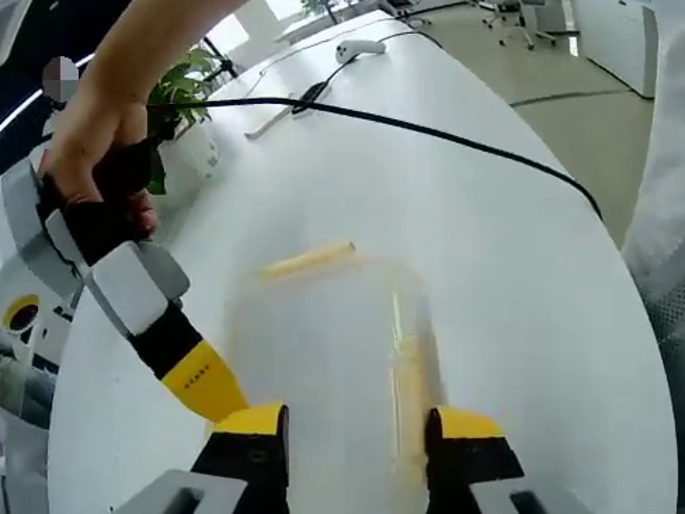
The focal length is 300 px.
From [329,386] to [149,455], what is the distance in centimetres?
26.1

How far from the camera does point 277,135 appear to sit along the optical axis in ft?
1.681

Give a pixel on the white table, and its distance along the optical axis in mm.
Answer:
[507, 263], 190 mm

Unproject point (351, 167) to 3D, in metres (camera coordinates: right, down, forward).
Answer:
(0.010, -0.105, 0.339)

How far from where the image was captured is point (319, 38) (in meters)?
1.135

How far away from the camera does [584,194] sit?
181 mm

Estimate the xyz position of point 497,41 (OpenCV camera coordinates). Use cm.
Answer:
(147.1, -216.9, 205.5)

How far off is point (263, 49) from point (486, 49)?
2.954 meters

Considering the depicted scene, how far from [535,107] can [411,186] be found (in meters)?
1.731

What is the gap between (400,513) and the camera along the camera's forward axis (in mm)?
127

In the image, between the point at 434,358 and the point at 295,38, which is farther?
the point at 295,38

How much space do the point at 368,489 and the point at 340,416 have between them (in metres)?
0.056

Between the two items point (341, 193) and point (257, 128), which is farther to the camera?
point (257, 128)

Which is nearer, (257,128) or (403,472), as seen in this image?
(403,472)

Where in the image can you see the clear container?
(324, 402)

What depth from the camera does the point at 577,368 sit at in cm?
12.8

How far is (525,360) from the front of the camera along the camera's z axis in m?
0.149

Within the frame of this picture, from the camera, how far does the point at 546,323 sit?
6.04 inches

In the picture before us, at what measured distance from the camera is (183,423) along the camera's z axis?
23.8cm
